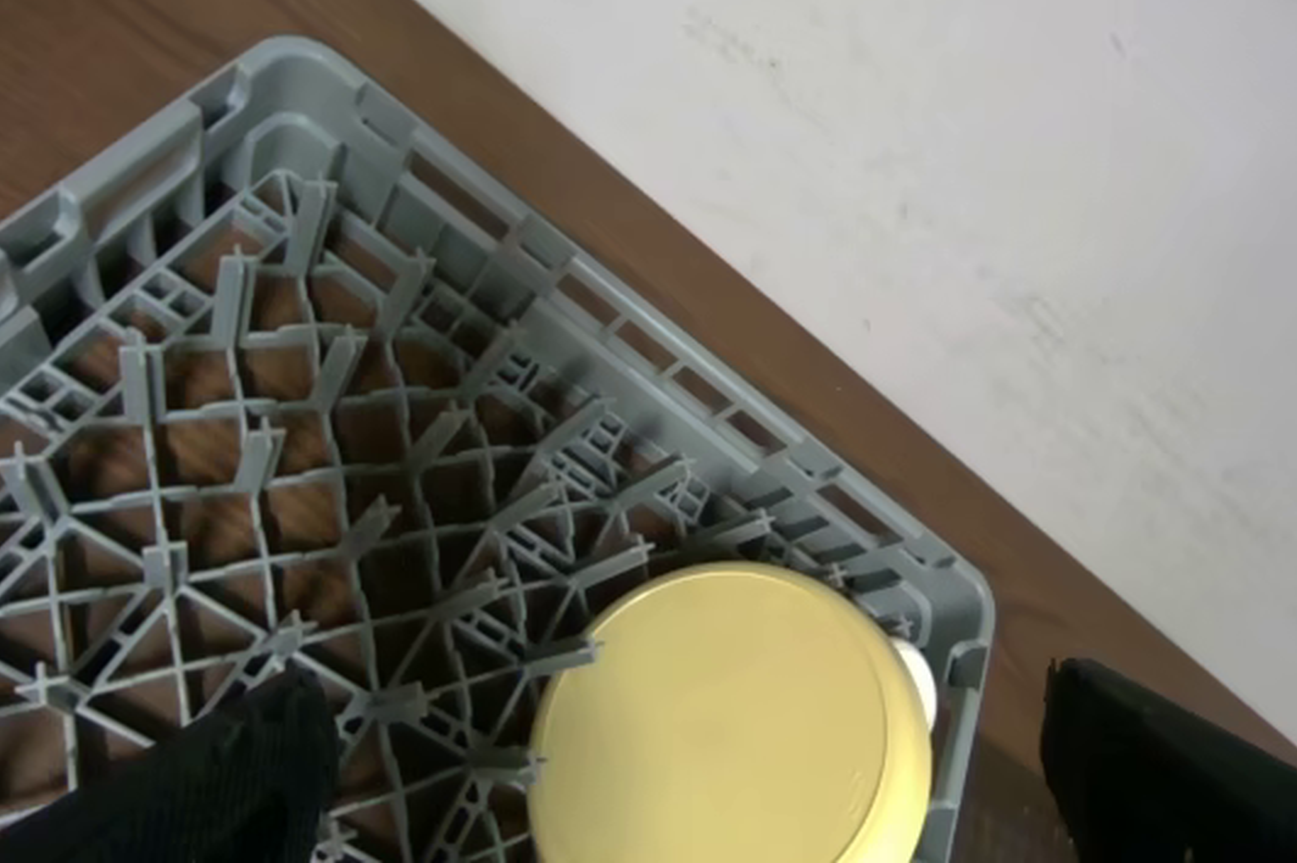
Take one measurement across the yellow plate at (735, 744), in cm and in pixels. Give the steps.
Actual span ≈ 17.0 cm
Opposite edges: (540, 713), (920, 713)
Apparent span = 920 - 540 = 380 px
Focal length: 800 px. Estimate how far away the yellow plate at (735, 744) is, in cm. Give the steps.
Depth = focal length × actual span / apparent span = 800 × 17.0 / 380 = 35.8 cm
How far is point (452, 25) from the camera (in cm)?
53.7
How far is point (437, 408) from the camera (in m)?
0.433
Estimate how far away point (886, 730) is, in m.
0.322
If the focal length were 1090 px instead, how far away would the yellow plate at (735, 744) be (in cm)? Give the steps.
Depth = focal length × actual span / apparent span = 1090 × 17.0 / 380 = 48.8 cm
